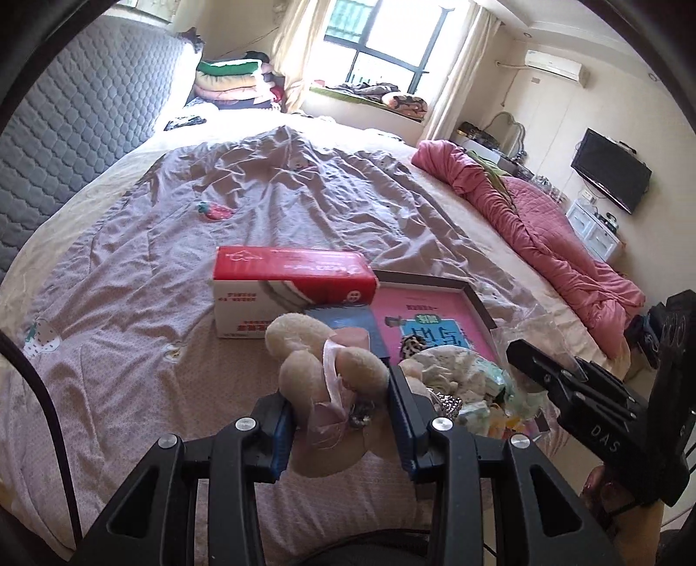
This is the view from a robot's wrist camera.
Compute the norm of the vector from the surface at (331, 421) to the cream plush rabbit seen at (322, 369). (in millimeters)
It's about 19 millimeters.
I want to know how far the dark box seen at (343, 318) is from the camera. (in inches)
Approximately 10.7 inches.
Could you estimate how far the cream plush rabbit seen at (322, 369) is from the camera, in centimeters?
9.5 centimeters from the camera.
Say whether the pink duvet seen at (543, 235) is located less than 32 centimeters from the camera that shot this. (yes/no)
no
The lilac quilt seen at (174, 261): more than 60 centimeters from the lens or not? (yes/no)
no
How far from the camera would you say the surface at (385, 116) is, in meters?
About 2.447 meters from the camera.
